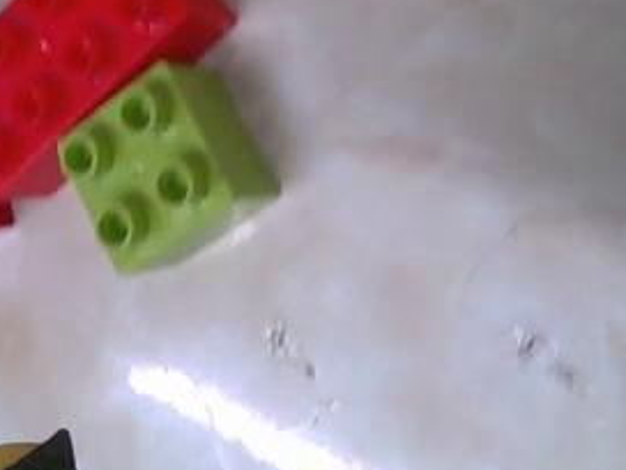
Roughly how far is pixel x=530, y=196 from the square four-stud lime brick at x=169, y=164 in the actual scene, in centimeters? Best guess: 6.8 cm.
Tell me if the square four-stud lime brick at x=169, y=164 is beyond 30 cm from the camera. no
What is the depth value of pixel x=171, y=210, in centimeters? 17.8 cm, roughly.
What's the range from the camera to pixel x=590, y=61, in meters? Depth: 0.160 m.
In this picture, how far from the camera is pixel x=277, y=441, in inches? I'd say 7.6 in.
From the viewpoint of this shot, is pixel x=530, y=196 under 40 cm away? yes
